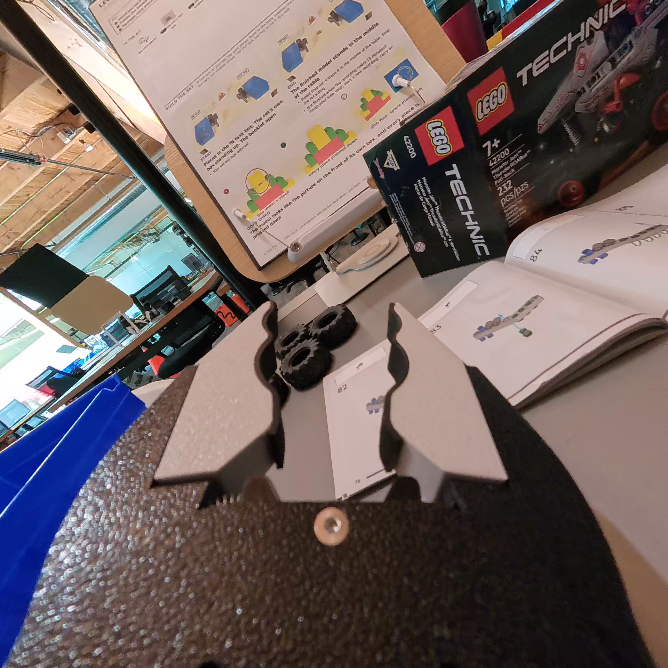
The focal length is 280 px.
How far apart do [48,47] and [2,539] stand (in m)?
0.81

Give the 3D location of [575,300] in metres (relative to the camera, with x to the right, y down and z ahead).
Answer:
(0.141, -0.020, 0.164)

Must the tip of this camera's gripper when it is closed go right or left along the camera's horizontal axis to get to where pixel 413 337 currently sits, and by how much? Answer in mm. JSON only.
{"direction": "right", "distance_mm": 30}

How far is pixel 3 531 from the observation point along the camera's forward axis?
0.18m

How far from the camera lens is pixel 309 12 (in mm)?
320

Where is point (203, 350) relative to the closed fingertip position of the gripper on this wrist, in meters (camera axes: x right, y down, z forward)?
(-0.992, 0.140, 1.970)

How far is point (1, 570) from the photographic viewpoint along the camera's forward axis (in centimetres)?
17.1

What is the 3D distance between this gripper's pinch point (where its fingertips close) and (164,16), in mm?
479

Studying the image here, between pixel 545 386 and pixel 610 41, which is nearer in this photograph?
pixel 545 386

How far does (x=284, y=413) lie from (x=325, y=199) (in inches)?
9.50

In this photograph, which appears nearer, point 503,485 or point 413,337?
point 503,485

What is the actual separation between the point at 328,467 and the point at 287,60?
0.43 meters

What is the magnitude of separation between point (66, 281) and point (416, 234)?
189.6 centimetres

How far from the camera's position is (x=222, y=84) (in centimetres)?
33.4

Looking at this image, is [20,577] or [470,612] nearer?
[470,612]

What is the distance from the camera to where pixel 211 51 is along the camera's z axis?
1.103 ft

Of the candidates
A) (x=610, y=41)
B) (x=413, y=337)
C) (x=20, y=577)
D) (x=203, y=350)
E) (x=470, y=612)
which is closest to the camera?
(x=470, y=612)

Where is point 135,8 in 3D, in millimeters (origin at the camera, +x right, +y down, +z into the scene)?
(-254, -416, 359)

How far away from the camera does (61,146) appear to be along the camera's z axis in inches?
161.28

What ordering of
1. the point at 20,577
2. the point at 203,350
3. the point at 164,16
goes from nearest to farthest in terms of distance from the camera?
the point at 20,577 → the point at 164,16 → the point at 203,350

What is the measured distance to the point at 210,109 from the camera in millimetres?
336

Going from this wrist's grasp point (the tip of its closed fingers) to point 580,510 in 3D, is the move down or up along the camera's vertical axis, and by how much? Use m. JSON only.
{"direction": "down", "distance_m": 0.050}

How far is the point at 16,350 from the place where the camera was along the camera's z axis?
4748 millimetres

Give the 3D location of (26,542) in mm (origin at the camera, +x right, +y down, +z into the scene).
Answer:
(-206, 140, 187)

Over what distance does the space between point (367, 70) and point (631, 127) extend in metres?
0.26

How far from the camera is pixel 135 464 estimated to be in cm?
6.4

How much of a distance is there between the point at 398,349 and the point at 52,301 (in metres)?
2.03
